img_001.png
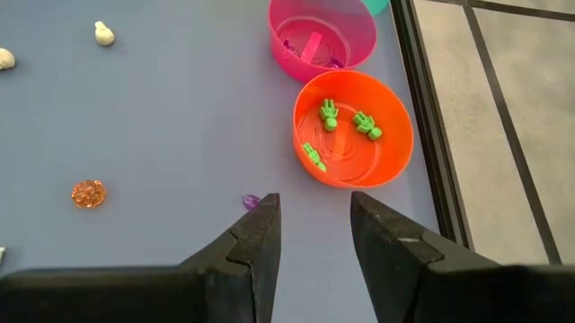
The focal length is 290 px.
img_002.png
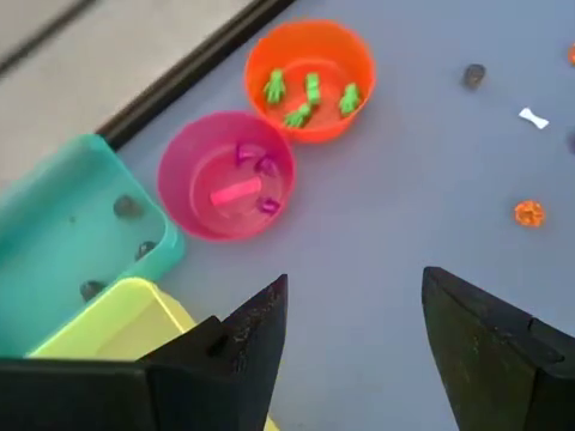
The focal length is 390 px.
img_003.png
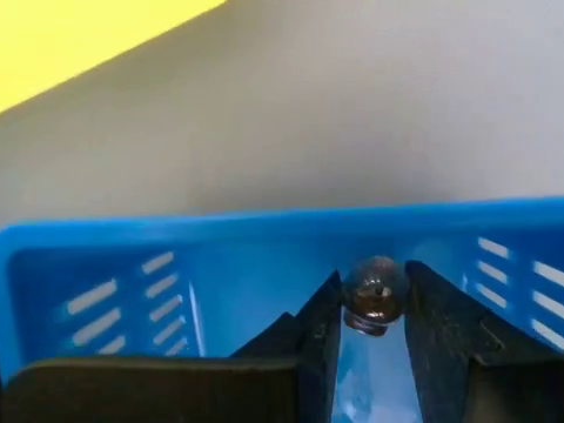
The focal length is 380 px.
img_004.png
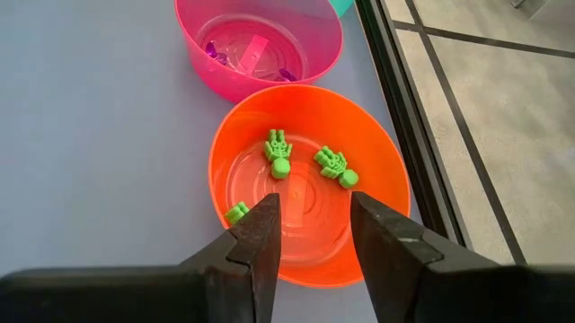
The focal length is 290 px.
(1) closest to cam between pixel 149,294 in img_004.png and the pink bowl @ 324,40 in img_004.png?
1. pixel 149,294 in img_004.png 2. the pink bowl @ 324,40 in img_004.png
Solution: 1.
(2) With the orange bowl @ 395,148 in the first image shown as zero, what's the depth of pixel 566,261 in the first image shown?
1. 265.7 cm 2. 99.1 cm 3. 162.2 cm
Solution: 2.
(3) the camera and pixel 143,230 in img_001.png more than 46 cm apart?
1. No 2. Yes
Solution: 1.
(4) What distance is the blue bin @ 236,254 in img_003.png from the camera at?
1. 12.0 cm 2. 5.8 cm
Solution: 1.
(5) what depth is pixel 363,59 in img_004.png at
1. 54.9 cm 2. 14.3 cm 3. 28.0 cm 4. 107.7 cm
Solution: 3.
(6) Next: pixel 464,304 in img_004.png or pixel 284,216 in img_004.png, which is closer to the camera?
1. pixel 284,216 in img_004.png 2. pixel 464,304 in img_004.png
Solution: 2.
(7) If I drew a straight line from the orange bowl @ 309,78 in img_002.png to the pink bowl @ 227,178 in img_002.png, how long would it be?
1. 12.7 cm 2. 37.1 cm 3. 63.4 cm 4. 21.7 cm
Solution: 1.
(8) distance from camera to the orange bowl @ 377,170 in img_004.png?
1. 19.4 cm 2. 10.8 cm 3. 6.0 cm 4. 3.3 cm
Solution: 1.
